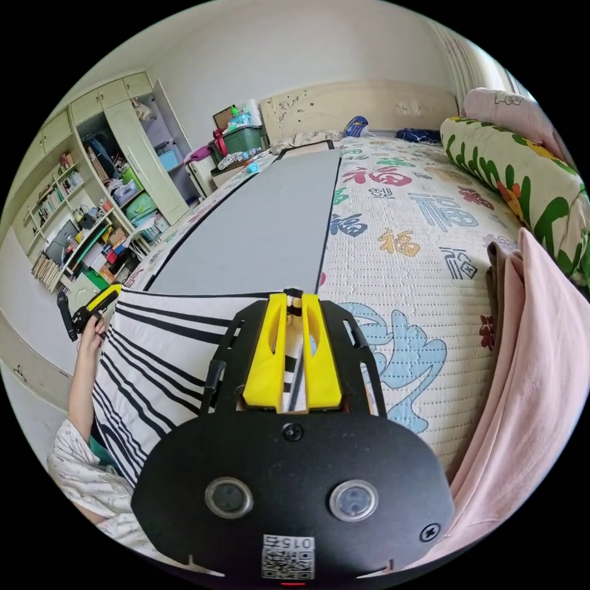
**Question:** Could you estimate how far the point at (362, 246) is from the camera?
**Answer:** Approximately 19.0 cm.

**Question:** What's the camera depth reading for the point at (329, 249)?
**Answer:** Around 20.2 cm.

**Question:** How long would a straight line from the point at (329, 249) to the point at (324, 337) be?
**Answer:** ~14.4 cm

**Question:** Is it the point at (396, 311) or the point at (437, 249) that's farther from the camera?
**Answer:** The point at (437, 249) is farther.

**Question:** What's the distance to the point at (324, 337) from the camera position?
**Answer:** Roughly 8.5 cm.

